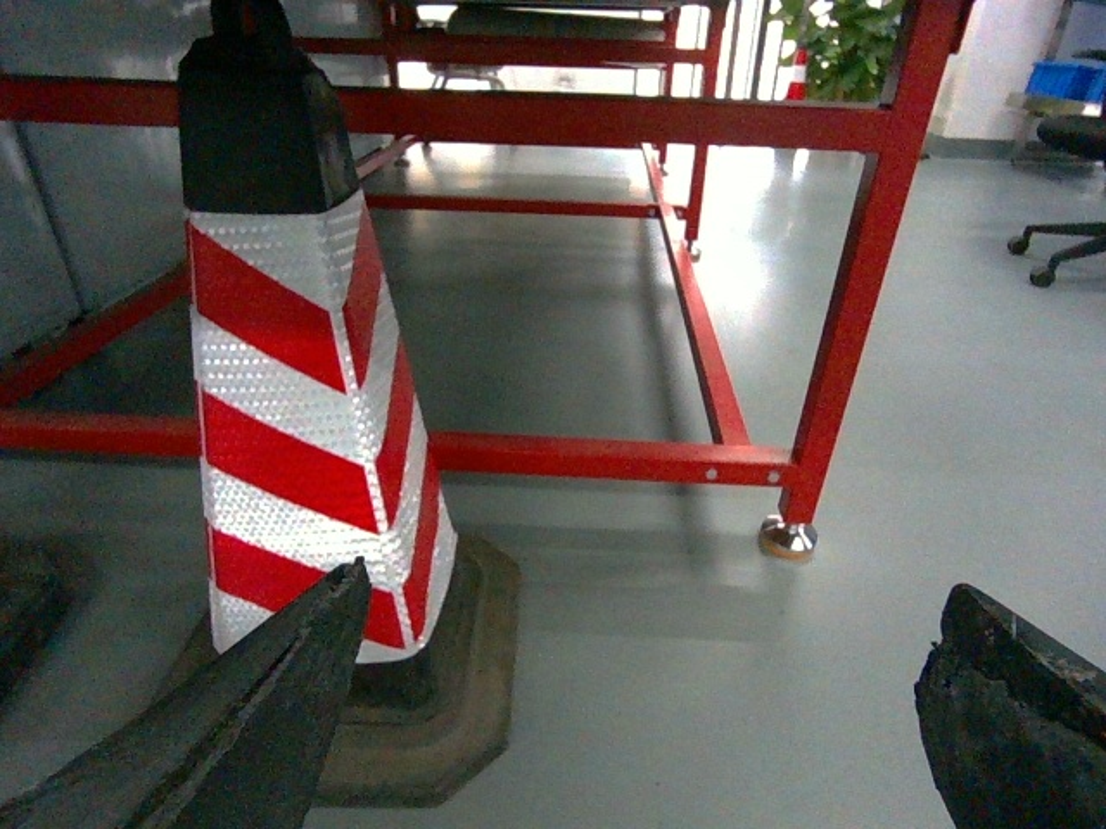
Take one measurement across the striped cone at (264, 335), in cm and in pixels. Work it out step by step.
Actual size ~ 16.6 cm
Endpoints: (193, 341), (396, 326)
Size in pixels = sqrt((396 - 193)**2 + (341 - 326)**2) = 204 px
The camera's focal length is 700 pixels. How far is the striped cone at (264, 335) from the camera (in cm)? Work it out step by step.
Depth = focal length * actual size / size in pixels = 700 * 16.6 / 204 = 57.0 cm
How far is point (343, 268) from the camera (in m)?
0.53
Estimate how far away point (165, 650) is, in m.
0.78
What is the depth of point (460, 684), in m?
0.73
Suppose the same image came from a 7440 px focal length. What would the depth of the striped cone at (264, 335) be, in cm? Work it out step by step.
Depth = focal length * actual size / size in pixels = 7440 * 16.6 / 204 = 605.4 cm
